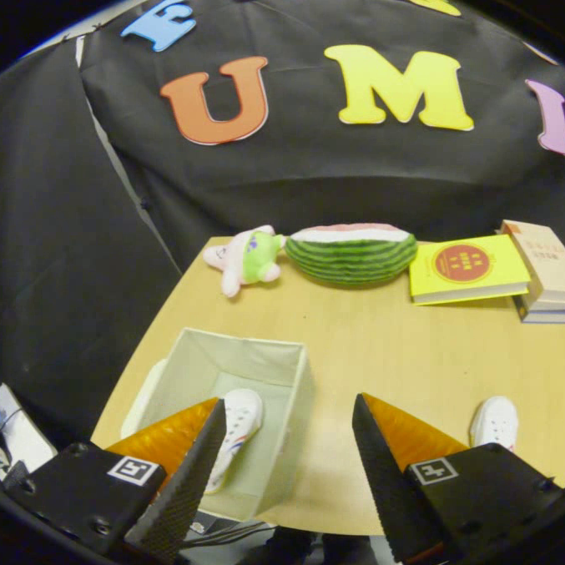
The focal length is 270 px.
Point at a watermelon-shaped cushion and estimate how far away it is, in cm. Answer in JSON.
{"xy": [355, 253], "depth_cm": 51.4}
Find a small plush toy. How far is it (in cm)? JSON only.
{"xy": [244, 259], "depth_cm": 59.3}
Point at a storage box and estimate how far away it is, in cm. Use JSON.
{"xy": [214, 364], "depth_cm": 44.2}
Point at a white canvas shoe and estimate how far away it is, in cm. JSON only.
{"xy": [496, 424], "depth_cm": 28.1}
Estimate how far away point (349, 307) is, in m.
0.57
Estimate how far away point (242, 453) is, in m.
0.37
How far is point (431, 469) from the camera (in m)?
0.06
